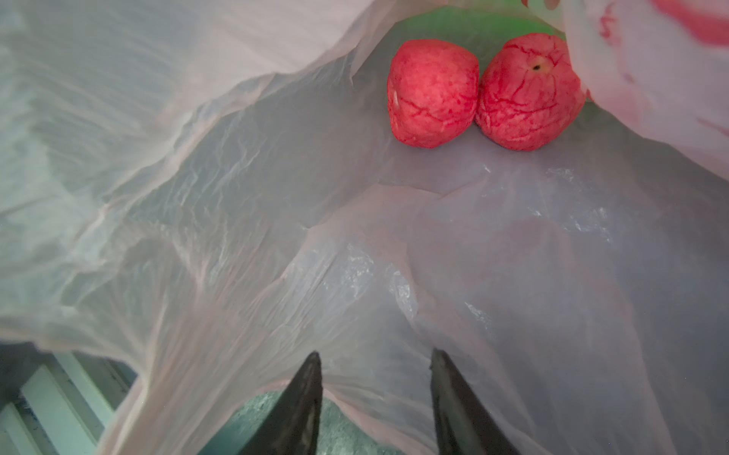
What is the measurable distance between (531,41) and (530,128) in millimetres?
51

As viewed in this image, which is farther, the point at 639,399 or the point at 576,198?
the point at 576,198

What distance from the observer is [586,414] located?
0.154m

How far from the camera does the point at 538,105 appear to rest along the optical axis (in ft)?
0.551

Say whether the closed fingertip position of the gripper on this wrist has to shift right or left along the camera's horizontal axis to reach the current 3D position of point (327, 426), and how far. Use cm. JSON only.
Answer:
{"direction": "left", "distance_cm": 2.5}

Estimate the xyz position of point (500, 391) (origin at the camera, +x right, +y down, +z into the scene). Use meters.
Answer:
(0.088, 0.099, 0.163)

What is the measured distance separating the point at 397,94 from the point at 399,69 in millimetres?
15

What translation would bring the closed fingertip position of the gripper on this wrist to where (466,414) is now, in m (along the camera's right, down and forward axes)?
(0.026, -0.005, -0.029)

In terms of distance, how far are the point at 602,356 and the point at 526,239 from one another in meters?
0.080

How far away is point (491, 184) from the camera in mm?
202

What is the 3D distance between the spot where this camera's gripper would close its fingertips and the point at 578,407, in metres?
0.154

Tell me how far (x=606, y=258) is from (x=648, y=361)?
0.201 ft

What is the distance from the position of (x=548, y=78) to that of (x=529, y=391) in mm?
187

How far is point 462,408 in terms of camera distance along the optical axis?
6.9 cm

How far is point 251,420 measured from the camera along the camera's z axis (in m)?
0.173

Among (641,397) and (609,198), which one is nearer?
(641,397)

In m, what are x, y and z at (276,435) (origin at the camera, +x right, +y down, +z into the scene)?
(-0.022, 0.050, 0.065)

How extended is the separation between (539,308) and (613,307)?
0.148 ft

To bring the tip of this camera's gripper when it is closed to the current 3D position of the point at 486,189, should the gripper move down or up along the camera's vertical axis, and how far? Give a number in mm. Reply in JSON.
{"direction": "up", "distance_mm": 78}

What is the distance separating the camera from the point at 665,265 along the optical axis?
0.561ft

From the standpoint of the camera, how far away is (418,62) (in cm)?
17.6

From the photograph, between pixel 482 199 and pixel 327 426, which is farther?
pixel 482 199

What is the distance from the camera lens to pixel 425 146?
0.674 ft

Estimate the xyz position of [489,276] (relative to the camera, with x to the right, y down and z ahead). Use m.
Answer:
(0.091, 0.034, 0.184)

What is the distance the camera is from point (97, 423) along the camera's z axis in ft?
0.593
